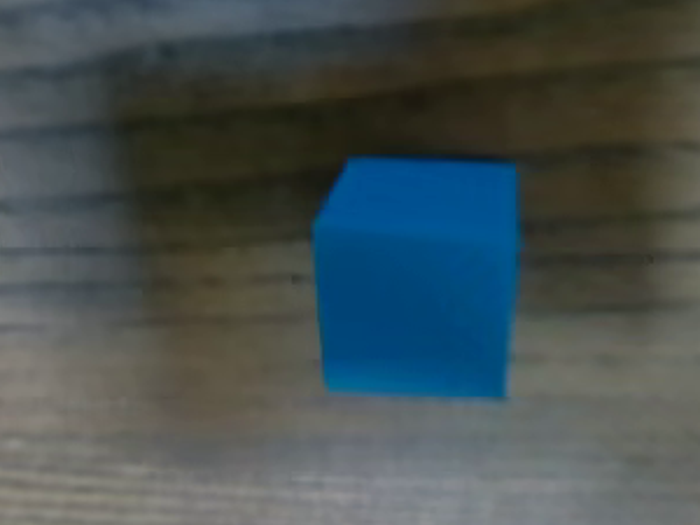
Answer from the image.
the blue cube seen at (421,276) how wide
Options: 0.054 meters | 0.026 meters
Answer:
0.026 meters
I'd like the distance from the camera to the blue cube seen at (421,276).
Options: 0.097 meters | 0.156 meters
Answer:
0.097 meters
